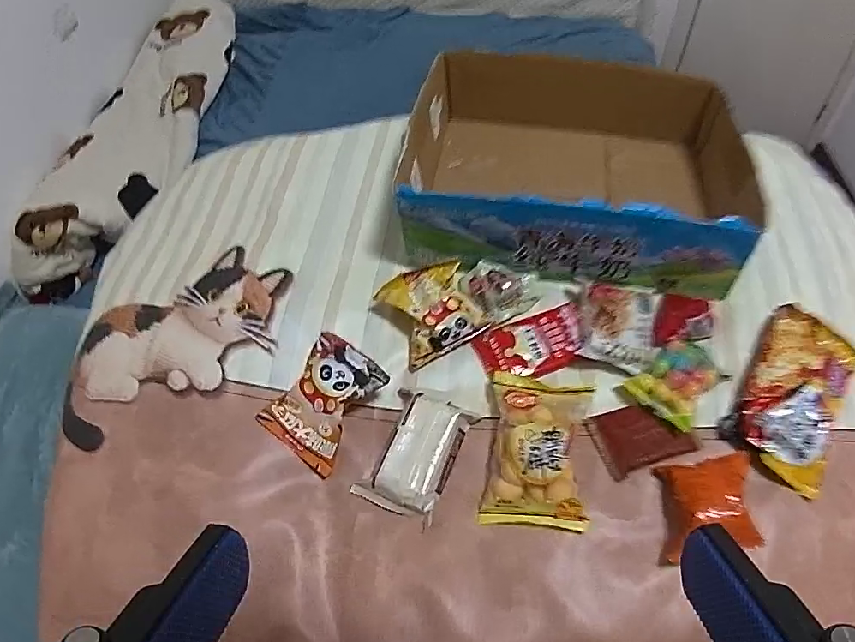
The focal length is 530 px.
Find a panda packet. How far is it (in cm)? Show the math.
Location: (323, 417)
Endpoints: (290, 449), (364, 355)
Size in the image = √((364 - 290)² + (449 - 355)²) = 120 px
Real size ≈ 10.1 cm
Distance = focal length · real size / size in the image = 530 · 10.1 / 120 = 44.6 cm
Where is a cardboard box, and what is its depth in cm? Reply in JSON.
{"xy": [571, 241], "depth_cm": 43.8}
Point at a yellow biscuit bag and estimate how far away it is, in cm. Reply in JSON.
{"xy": [532, 454], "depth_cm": 40.3}
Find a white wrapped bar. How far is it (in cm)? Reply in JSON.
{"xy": [414, 459], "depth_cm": 40.9}
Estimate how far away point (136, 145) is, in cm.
92.9
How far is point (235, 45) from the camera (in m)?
1.203
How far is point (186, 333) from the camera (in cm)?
44.8
